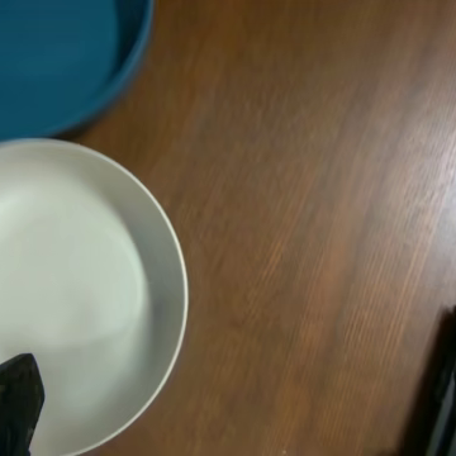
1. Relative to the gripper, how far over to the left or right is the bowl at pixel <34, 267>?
Left: 6.1 in
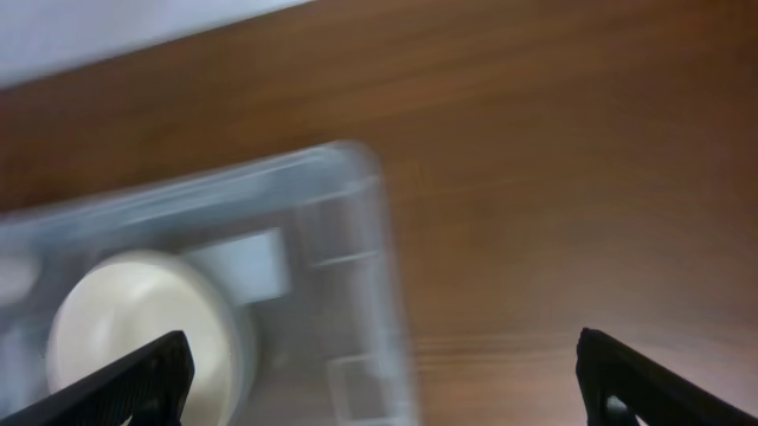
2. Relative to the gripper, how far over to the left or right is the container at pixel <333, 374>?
Left: 1.8 in
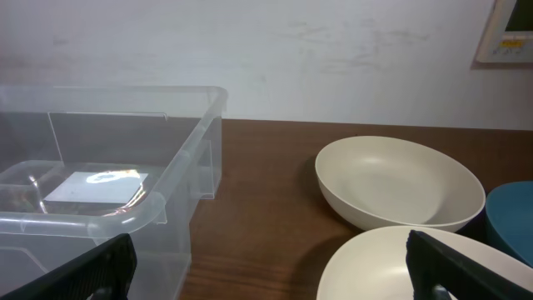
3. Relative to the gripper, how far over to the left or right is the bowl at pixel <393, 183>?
Right: 7.6 in
